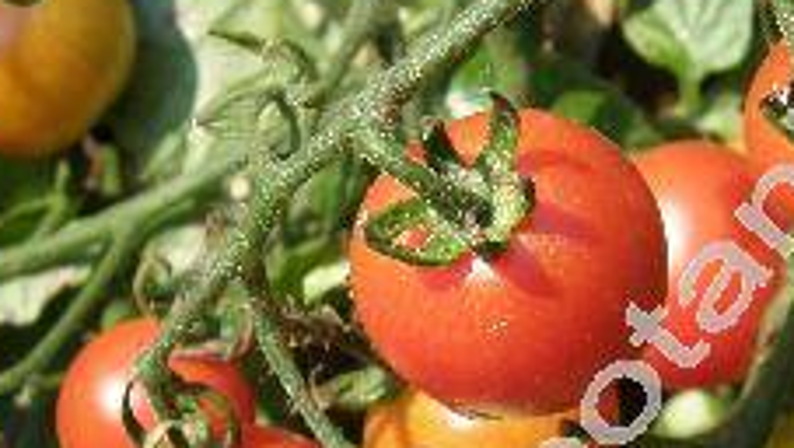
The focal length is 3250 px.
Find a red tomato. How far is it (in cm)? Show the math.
Pixel: (526, 285)
Edges: (400, 372), (645, 183)
Size in the image = √((645 - 400)² + (372 - 183)²) = 309 px
True size ≈ 3.1 cm
Depth = focal length · true size / size in the image = 3250 · 3.1 / 309 = 32.6 cm
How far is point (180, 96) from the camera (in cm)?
45.5
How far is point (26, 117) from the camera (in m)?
0.442
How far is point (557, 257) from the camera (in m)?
0.325
